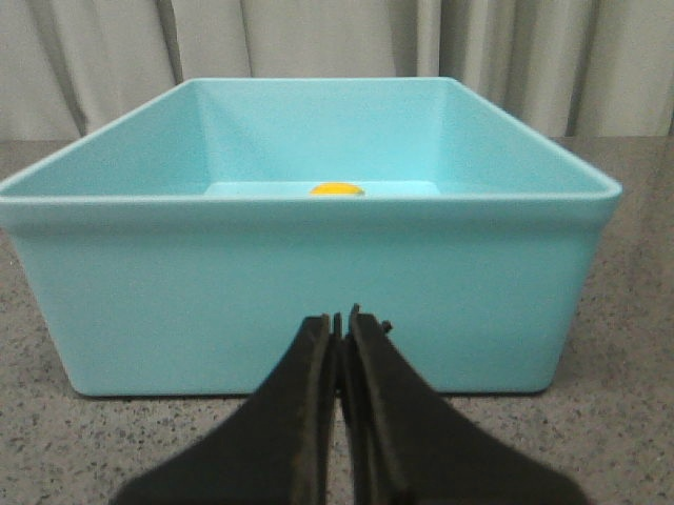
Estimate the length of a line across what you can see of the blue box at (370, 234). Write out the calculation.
Physical size ≈ 21.9 cm
Edges: (11, 238), (599, 233)
Size in the image = √((599 − 11)² + (238 − 233)²) = 588 px
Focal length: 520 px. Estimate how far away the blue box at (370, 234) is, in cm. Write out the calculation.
Distance = focal length × physical size ÷ size in the image = 520 × 21.9 ÷ 588 = 19.4 cm
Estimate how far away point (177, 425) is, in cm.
22.1
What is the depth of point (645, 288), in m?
0.323
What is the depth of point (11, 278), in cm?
34.0
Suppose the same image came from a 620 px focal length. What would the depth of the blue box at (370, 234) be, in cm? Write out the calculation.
Distance = focal length × physical size ÷ size in the image = 620 × 21.9 ÷ 588 = 23.1 cm
